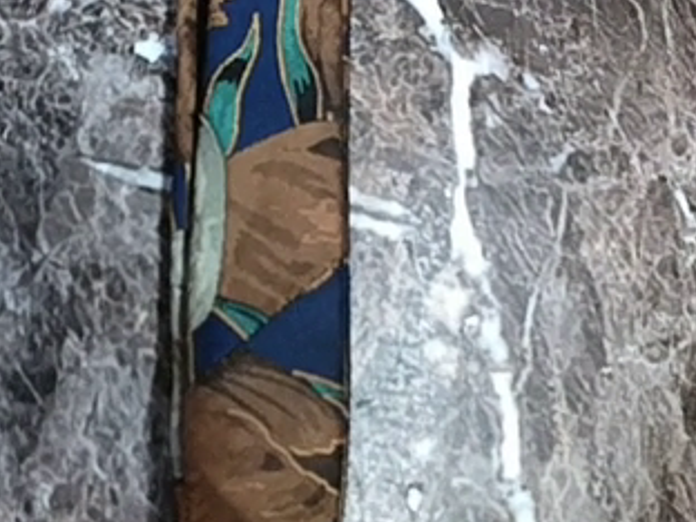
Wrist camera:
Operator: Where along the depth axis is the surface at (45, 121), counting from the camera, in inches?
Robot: 6.0 in.
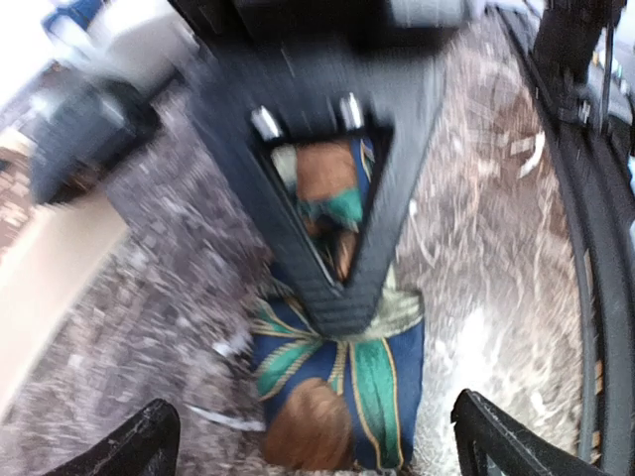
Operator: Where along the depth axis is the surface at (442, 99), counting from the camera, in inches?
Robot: 2.9 in.
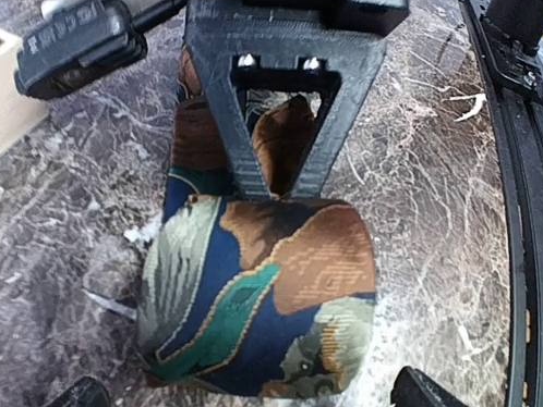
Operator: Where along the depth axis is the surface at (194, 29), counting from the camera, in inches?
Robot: 4.3 in.
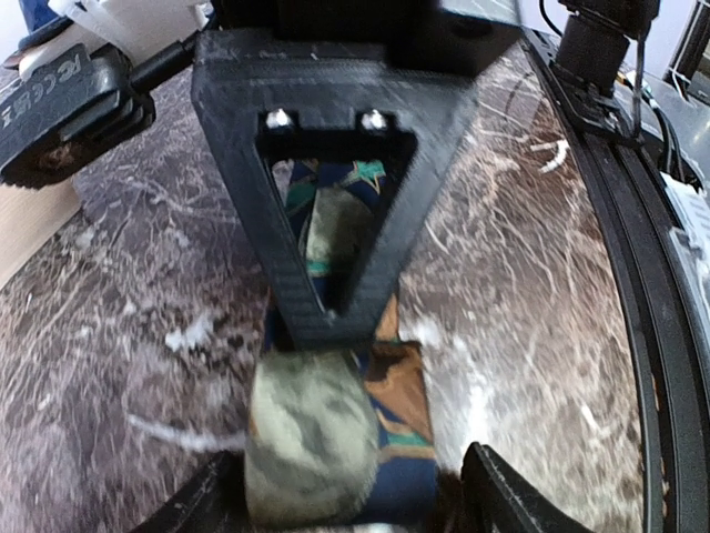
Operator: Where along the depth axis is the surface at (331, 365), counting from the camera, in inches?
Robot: 3.4 in.
